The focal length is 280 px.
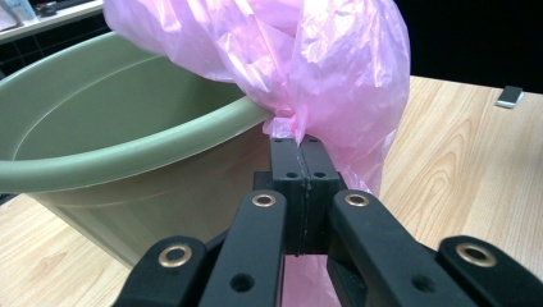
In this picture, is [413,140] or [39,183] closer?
[39,183]

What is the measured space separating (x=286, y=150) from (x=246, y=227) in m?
0.041

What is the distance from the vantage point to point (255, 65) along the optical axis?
0.111 metres

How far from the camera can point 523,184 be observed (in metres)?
0.289

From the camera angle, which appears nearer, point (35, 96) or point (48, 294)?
point (35, 96)

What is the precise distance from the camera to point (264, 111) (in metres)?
0.118

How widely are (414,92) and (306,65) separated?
418 millimetres

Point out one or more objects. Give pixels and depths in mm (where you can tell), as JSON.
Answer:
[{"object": "pink film", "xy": [333, 63]}, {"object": "bucket wall", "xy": [128, 154], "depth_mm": 103}]

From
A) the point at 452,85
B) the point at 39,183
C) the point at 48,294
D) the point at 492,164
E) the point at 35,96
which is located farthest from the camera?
the point at 452,85

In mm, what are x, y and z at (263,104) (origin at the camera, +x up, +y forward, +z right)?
(20, 115, -3)

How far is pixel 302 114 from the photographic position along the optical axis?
0.110 metres

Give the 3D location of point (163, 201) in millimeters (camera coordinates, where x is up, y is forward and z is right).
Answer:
(-24, 138, -54)

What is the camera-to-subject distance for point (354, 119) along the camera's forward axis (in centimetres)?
11.3

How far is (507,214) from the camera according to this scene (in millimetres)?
267

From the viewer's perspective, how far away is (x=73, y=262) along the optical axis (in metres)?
0.303

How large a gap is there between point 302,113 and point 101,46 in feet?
0.837

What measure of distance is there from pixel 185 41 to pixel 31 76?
0.200 meters

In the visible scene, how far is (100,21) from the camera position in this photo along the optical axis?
5.825 ft
